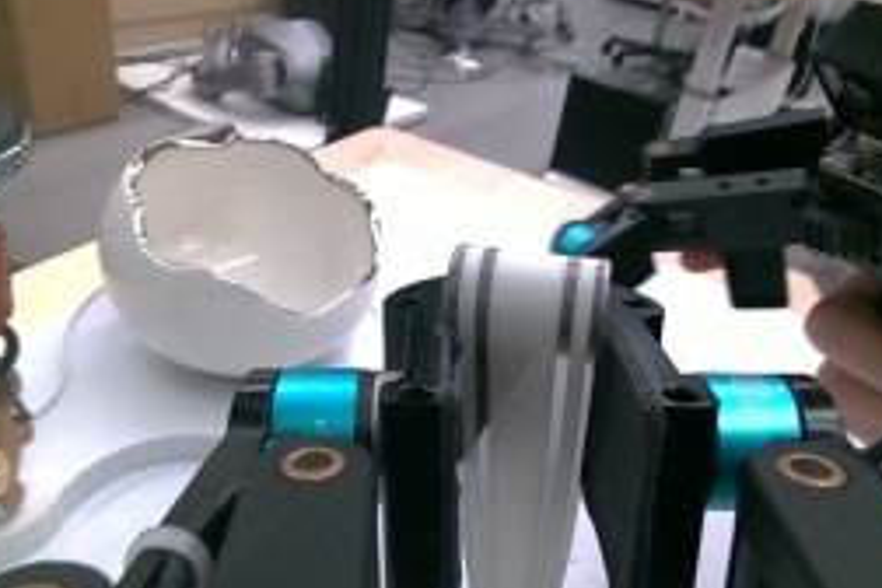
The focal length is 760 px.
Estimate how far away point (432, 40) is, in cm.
341.4
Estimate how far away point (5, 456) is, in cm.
27.8
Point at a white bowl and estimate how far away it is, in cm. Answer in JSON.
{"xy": [236, 229], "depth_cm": 41.5}
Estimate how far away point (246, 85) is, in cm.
229.0
